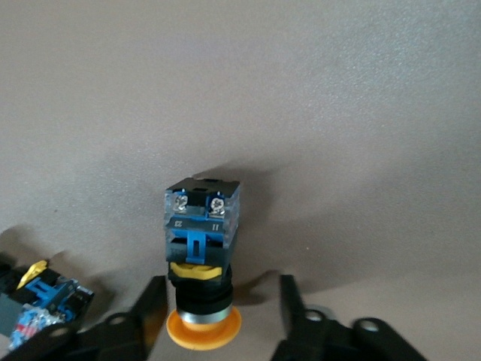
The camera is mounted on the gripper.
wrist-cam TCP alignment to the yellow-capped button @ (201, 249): 8 mm left, 34 mm up.
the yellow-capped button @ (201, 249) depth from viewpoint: 129 mm.
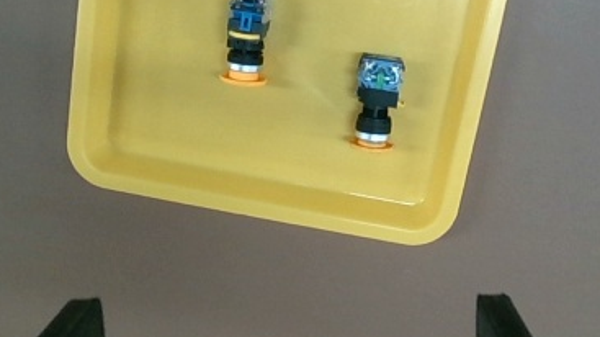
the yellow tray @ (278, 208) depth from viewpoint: 534 mm.
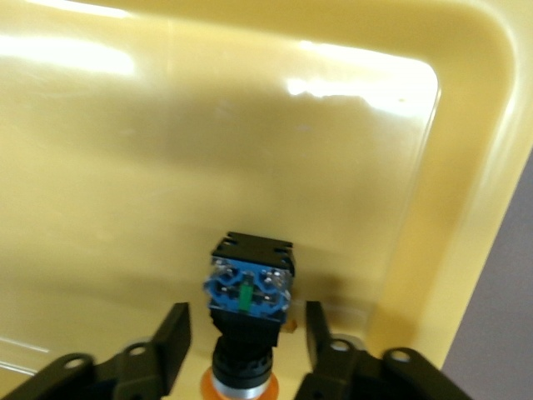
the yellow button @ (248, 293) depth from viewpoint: 133 mm.
